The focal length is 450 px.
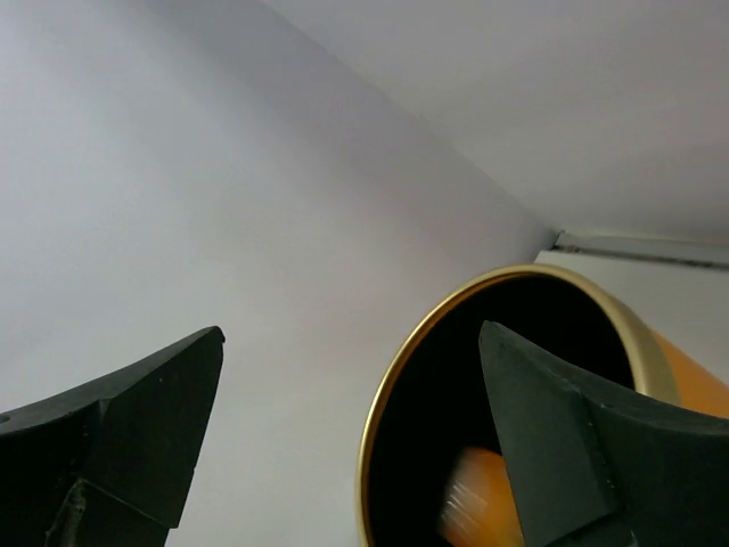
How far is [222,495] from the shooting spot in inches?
23.40

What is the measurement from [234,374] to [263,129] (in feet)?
1.007

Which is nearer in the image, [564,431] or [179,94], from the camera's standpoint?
[564,431]

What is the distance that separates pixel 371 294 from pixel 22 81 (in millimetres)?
455

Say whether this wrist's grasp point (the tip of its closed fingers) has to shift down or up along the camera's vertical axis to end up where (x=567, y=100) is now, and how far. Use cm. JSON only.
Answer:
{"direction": "up", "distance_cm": 17.6}

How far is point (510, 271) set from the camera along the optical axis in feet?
1.021

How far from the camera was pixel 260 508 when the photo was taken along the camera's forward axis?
2.014ft

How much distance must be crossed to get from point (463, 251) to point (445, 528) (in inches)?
15.57

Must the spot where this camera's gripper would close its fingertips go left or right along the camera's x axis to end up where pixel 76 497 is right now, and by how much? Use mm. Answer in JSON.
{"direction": "left", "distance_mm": 44}

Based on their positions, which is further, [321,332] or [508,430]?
[321,332]

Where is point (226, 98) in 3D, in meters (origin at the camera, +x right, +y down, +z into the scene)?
(-0.164, -0.208, 0.522)

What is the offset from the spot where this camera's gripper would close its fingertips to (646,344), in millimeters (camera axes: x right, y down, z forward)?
(134, 12, 57)

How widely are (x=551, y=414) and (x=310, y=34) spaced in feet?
1.786

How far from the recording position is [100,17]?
1.556 feet

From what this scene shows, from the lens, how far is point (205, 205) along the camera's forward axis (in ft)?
1.747

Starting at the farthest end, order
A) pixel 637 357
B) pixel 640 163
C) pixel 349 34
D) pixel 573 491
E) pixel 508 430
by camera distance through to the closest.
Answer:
1. pixel 349 34
2. pixel 640 163
3. pixel 637 357
4. pixel 508 430
5. pixel 573 491

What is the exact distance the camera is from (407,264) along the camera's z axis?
2.057 ft

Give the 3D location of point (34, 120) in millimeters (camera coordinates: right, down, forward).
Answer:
(-348, -164, 466)

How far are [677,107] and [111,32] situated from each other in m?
0.547

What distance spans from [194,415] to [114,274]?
458 mm

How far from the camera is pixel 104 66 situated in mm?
480

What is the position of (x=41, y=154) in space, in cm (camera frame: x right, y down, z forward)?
(-34.4, -13.0, 47.1)

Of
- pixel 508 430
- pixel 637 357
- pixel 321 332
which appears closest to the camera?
pixel 508 430

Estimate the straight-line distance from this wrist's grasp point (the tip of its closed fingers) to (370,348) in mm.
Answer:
486

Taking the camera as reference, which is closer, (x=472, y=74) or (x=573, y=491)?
(x=573, y=491)

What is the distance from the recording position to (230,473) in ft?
1.945

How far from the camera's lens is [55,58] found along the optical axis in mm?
466
